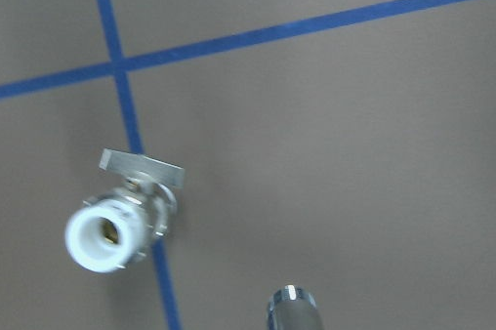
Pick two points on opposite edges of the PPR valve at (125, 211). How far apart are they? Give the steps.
Physical size ≈ 7.2 cm
Edge pixels: (96, 271), (151, 159)
Size in the image = √((151 − 96)² + (271 − 159)²) = 125 px
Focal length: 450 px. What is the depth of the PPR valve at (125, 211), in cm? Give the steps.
Depth = focal length × physical size / size in the image = 450 × 7.2 / 125 = 25.9 cm
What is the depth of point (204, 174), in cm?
32.1
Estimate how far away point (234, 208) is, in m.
0.320
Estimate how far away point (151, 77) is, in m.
0.322
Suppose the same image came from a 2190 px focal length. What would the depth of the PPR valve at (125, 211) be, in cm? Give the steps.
Depth = focal length × physical size / size in the image = 2190 × 7.2 / 125 = 126.1 cm
